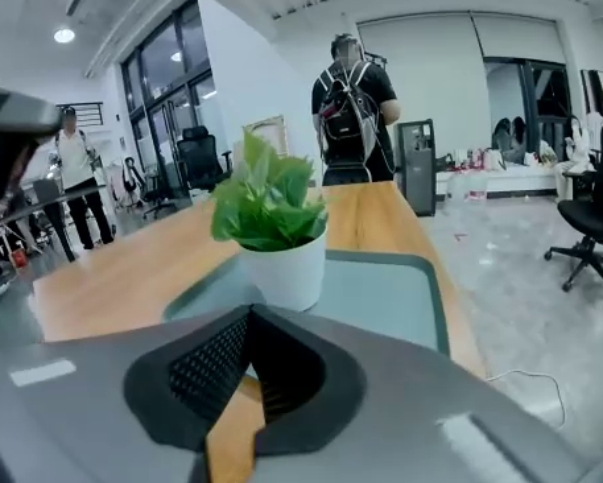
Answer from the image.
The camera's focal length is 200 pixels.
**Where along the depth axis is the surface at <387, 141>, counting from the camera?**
Estimated at 1.054 m.

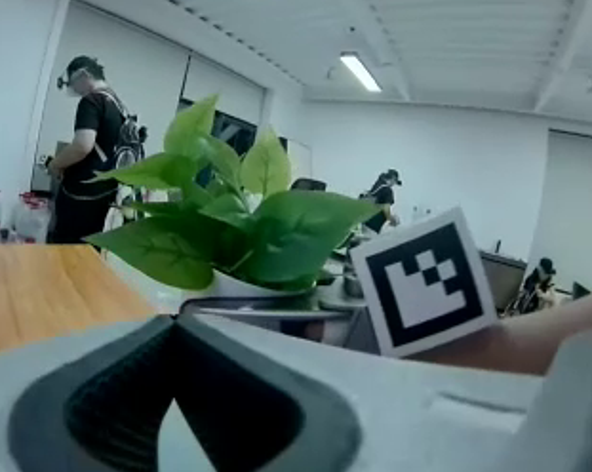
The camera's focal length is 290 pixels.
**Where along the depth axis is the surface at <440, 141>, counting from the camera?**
Estimated at 4.554 m.

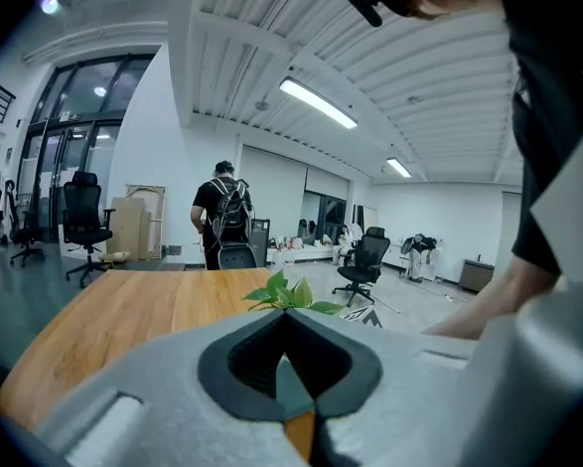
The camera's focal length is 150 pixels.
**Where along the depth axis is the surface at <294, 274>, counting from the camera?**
Estimated at 2.949 m.

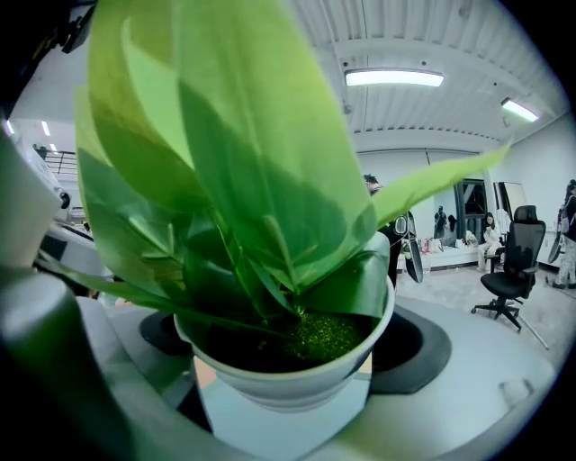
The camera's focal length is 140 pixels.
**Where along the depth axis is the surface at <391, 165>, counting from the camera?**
Estimated at 2.351 m.

